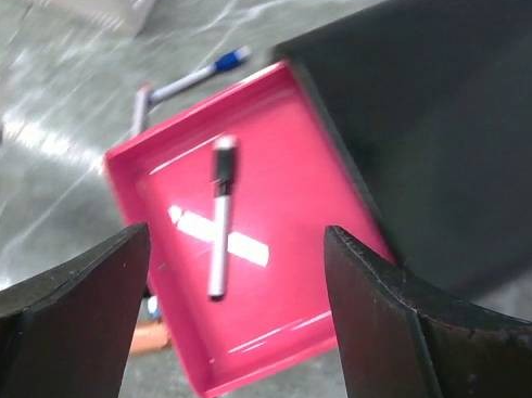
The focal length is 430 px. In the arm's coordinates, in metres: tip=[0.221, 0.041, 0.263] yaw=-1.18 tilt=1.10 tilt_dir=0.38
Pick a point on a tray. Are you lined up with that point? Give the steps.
Tray: pixel (274, 303)
Where the gripper would land, going straight down: (241, 256)
Error right in the picture ≈ 0.022 m
Error up in the picture ≈ -0.031 m
Picture right, in the arm's axes = (cos(yaw), sin(yaw)) = (cos(-1.18), sin(-1.18)) = (0.381, -0.925)
Picture up, in the arm's axes = (-sin(yaw), cos(yaw)) = (0.925, 0.381)
Move = error right · picture right + error up · picture up = 0.022 · (0.381, -0.925) + (-0.031) · (0.925, 0.381) = (-0.020, -0.032) m
Target = tip + move = (0.221, 0.041) + (-0.020, -0.032) = (0.201, 0.009) m
Distance to move = √((-0.020)² + (-0.032)²) = 0.038 m
Lined up (within 0.02 m)? 0.038 ≥ 0.02, so no
